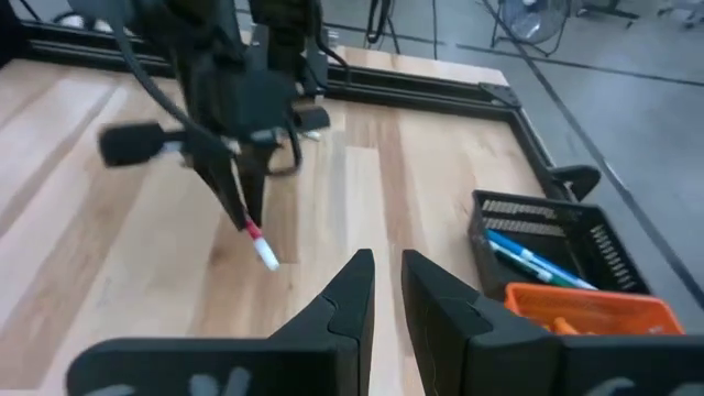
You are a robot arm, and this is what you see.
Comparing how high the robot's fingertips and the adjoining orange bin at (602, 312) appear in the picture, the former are higher.
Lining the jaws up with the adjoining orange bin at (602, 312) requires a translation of 22 cm right and 15 cm down.
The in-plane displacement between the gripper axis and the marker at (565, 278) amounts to 21 cm right and 15 cm down.
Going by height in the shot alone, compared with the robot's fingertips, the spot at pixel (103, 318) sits lower.
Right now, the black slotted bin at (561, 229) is 38 cm from the gripper tips.
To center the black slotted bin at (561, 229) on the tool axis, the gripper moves 23 cm right and 12 cm down.
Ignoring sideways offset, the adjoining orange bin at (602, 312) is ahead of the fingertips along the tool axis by 17 cm.
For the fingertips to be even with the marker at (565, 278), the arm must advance 22 cm.
